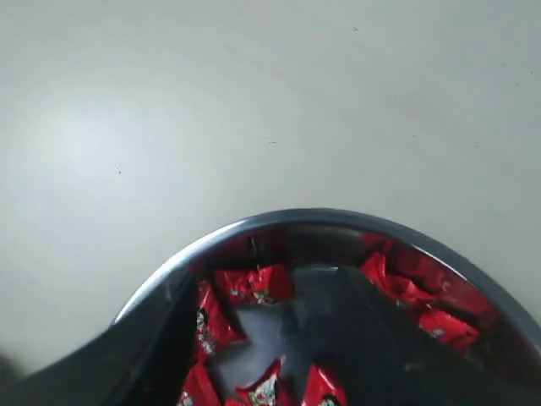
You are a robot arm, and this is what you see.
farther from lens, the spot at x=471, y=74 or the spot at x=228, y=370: the spot at x=471, y=74
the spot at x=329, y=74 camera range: 276 mm
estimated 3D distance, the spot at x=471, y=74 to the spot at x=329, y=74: 87 mm
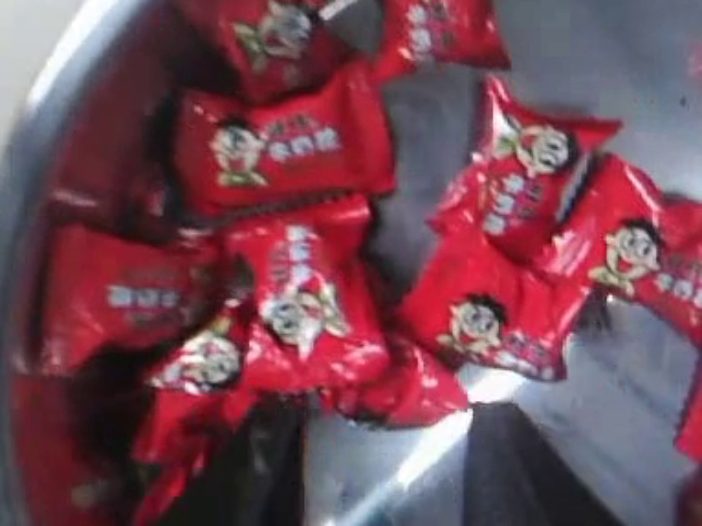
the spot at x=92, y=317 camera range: 172 mm
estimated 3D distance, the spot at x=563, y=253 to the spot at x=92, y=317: 93 mm
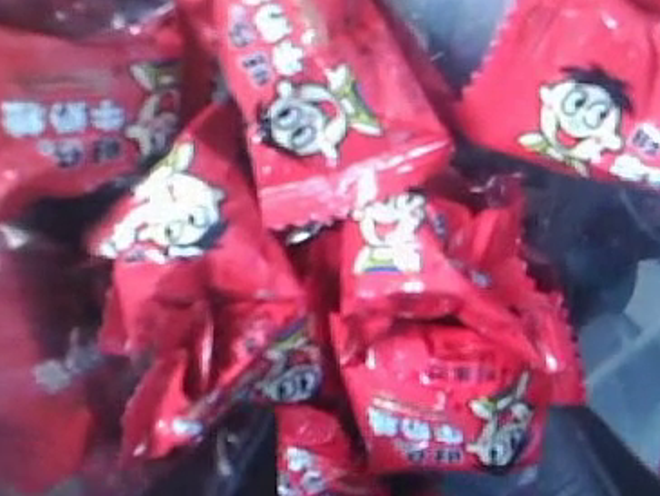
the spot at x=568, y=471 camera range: 100 mm
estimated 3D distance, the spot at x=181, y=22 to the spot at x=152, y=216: 26 mm
